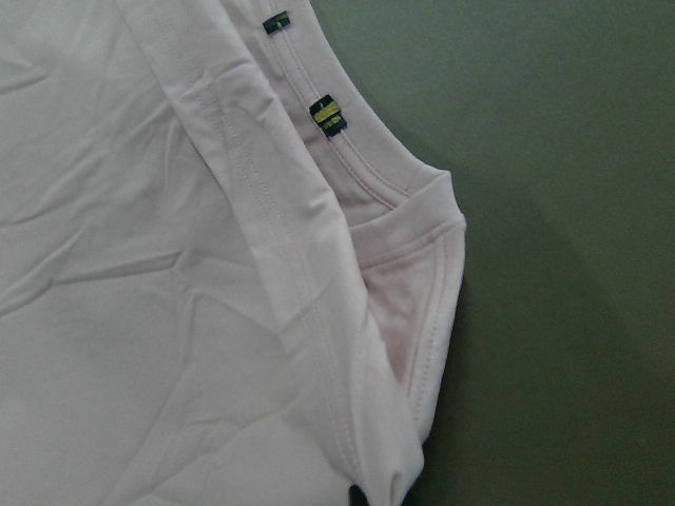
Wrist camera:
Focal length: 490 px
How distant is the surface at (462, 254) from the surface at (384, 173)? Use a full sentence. Taking depth into account, the surface at (384, 173) and the surface at (462, 254) are 0.049 m apart.
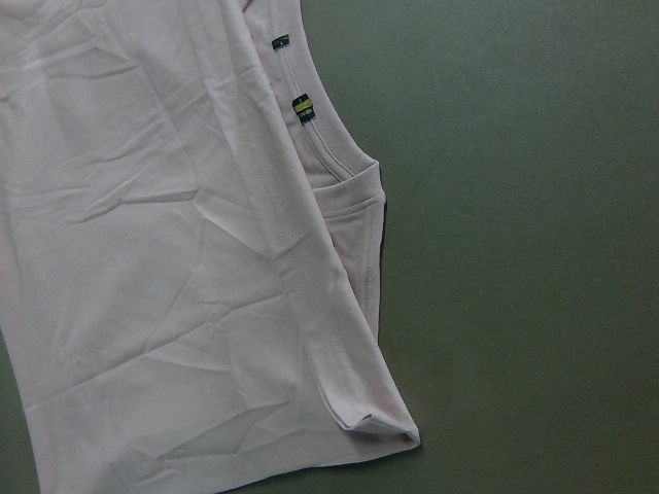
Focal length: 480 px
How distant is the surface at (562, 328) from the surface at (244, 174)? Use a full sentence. Taking depth into account, the surface at (244, 174) and the surface at (562, 328) are 0.216 m apart.
